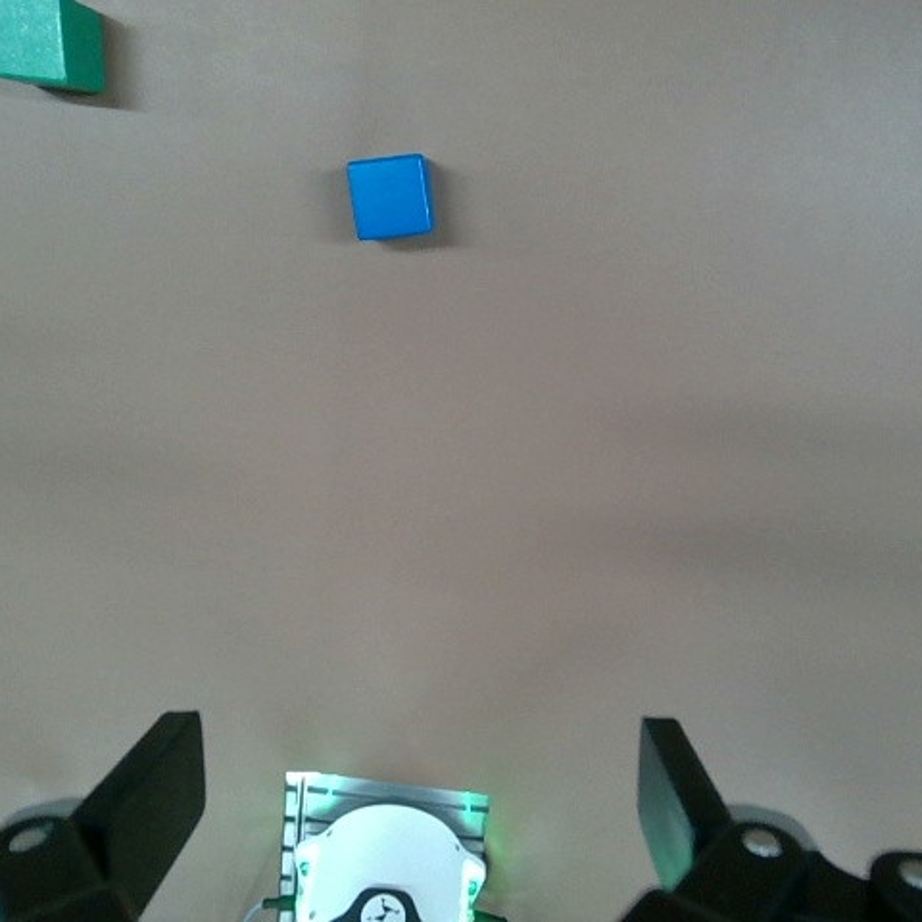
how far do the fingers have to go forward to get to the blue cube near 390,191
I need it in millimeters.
The blue cube near 390,191 is 343 millimeters ahead.
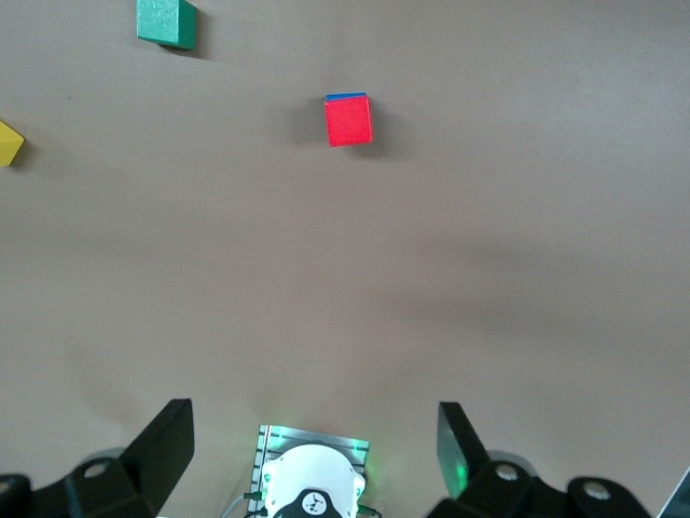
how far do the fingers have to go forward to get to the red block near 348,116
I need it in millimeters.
The red block near 348,116 is 331 millimeters ahead.
